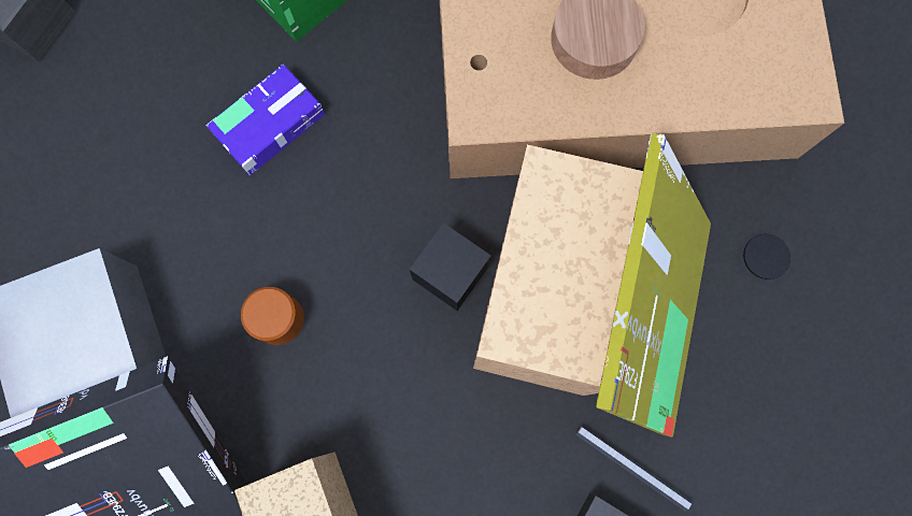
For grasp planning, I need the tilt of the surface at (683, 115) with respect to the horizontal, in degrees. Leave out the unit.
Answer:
0
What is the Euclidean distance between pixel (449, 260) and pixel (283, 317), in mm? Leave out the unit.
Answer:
88
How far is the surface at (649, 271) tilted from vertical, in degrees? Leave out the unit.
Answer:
29
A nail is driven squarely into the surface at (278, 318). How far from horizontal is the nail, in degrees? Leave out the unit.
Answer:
90
